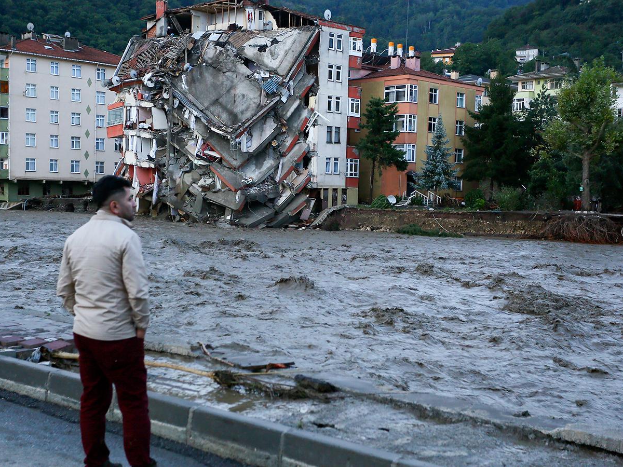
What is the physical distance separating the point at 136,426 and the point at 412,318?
10053 mm

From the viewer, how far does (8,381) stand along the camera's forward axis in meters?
7.90

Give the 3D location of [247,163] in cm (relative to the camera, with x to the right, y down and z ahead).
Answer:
(-456, -504, 5395)

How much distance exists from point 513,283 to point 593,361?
33.1ft

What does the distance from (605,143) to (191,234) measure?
28987 millimetres

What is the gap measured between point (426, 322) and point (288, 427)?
8.66 m

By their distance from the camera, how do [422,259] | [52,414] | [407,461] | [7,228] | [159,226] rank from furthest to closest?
[159,226], [7,228], [422,259], [52,414], [407,461]

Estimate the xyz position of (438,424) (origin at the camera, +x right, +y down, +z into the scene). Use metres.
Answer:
(1.14, 1.72, 6.81)

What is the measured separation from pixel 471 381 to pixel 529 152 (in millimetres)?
54127

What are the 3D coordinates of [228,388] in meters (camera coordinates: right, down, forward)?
(-0.84, 1.57, 7.61)

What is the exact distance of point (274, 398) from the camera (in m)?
7.38

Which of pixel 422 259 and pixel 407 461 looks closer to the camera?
pixel 407 461

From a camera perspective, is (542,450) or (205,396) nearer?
(542,450)

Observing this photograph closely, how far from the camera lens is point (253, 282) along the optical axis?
65.1 feet

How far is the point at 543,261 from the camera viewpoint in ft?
98.6

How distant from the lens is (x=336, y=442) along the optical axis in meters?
5.68

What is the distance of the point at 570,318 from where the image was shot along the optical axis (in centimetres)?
1533

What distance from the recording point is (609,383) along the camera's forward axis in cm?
985

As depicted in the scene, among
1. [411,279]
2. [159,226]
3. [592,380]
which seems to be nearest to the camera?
[592,380]

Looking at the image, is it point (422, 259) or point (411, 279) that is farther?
point (422, 259)

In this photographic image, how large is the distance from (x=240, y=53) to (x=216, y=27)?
7672mm

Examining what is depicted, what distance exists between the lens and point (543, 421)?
6854 millimetres

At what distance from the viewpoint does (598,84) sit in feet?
173
